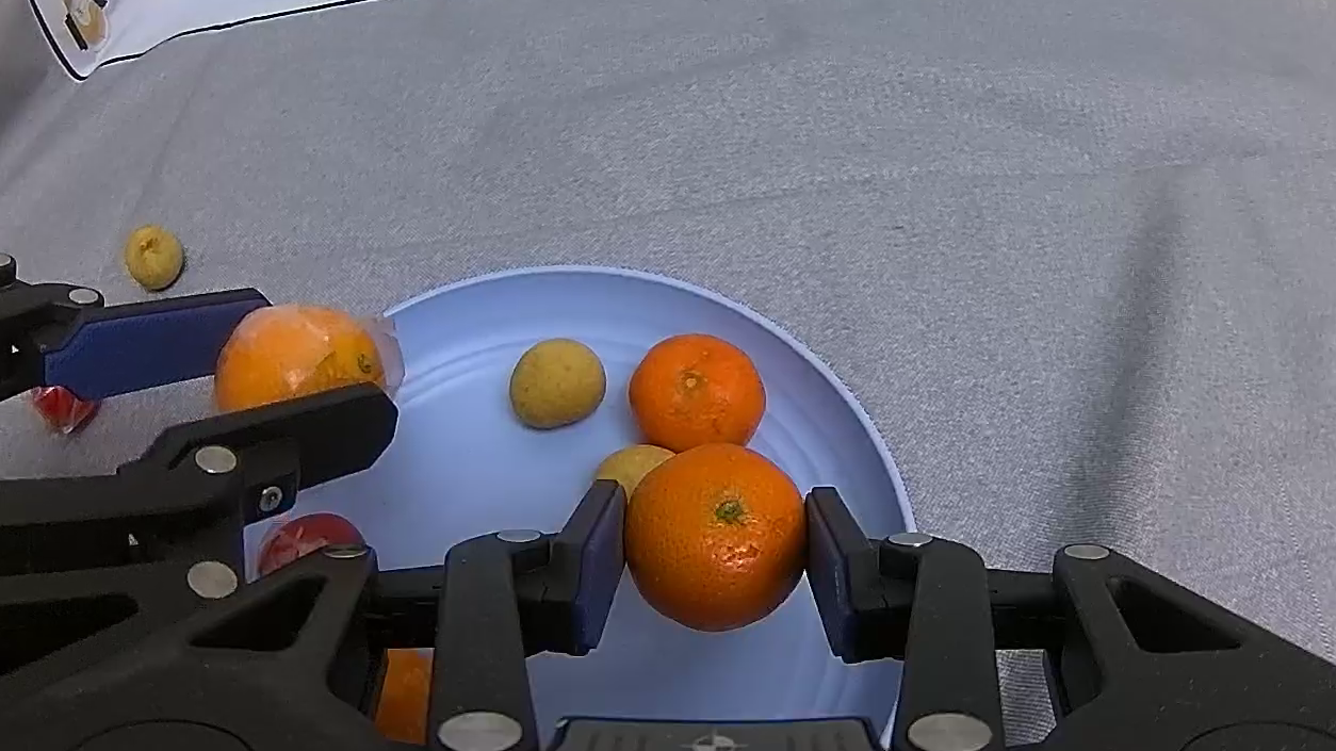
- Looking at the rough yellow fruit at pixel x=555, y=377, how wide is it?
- approx. 1.2 inches
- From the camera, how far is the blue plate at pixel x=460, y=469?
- approx. 9.3 inches
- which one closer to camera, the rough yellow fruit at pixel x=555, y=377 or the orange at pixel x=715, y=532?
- the orange
